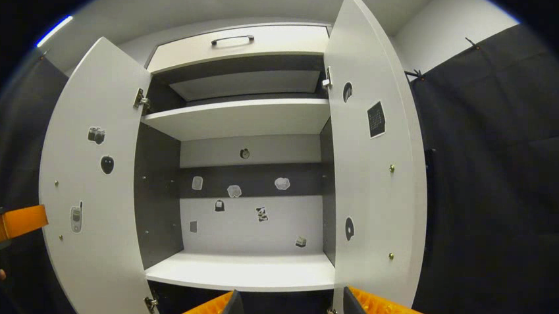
I need to know which of point [253, 176] and point [406, 53] is farther from the camera. Return JSON.
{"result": "point [406, 53]"}
Say the depth of the cabinet @ [249, 148]. (in millimetres) Return JSON.
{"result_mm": 714}
distance camera point [165, 157]
(in millimetres) Return JSON.
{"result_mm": 604}
depth from camera for point [320, 243]
(in millimetres) Return JSON.
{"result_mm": 638}
